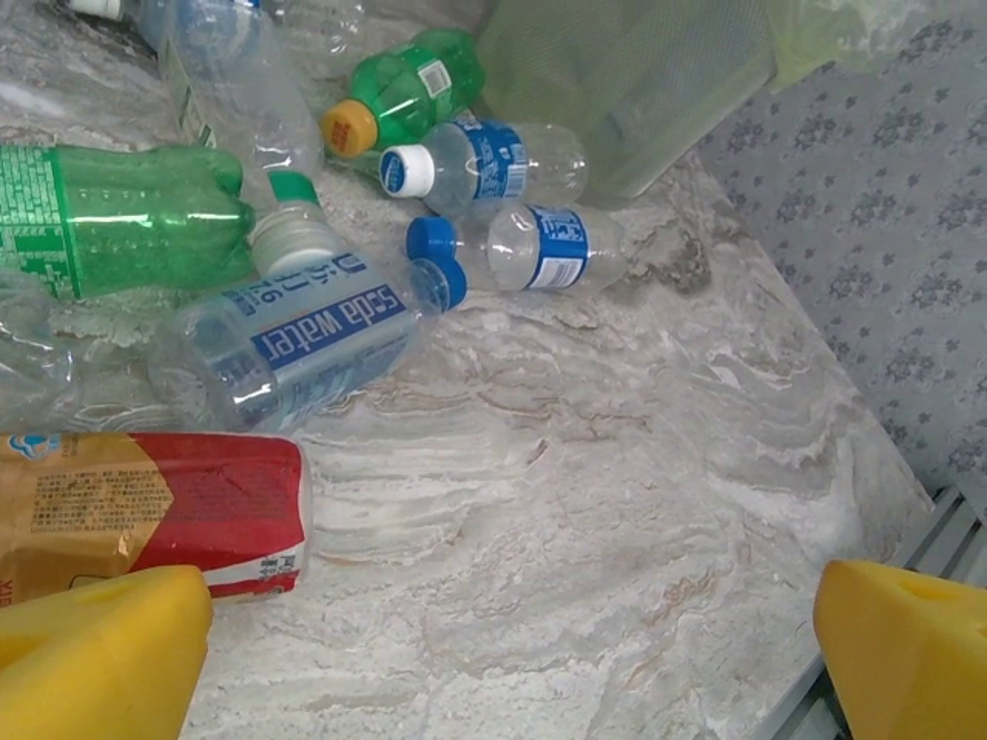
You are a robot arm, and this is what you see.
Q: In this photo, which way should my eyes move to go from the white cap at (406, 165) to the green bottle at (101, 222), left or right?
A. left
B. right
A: A
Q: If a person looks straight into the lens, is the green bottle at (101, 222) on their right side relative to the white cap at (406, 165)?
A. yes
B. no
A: A
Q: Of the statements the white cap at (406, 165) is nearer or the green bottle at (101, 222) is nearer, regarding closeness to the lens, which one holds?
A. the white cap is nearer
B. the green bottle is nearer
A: B
